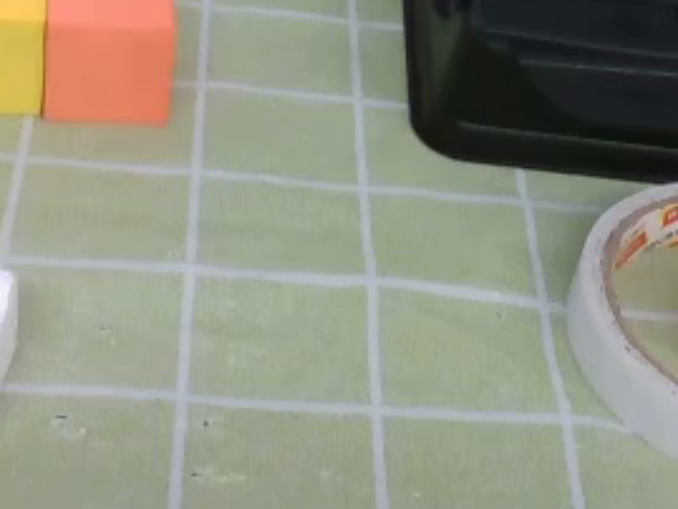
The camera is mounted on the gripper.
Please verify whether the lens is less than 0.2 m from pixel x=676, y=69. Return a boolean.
False

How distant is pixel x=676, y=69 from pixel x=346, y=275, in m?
0.128

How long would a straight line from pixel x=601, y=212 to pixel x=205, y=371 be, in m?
0.141

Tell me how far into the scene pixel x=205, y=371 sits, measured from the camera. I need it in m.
0.403

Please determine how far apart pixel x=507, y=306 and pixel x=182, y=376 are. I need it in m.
0.097

